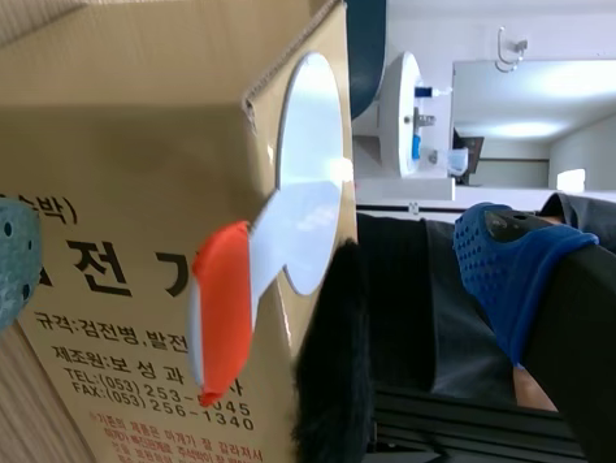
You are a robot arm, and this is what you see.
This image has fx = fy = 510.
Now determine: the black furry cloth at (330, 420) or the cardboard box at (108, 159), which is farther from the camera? The black furry cloth, by depth.
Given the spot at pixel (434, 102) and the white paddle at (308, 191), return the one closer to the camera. Looks like the white paddle at (308, 191).
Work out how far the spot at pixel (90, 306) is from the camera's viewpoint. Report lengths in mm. The camera is 155 mm from the spot at pixel (90, 306).
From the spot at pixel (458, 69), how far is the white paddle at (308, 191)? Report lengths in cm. I get 264.4 cm.
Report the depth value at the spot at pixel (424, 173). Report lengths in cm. Around 258.6 cm.
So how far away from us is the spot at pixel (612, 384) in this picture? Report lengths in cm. 7.5 cm, roughly.
